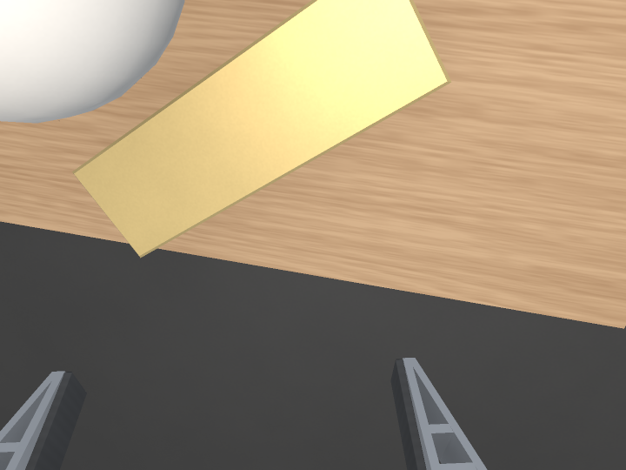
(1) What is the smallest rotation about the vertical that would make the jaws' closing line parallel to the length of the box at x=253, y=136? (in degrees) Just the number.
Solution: 31
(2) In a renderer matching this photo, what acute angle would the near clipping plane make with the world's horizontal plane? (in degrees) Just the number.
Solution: 27
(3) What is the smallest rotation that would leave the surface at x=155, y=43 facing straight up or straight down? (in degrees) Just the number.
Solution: 90
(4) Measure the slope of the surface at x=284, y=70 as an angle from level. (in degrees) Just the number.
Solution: 0
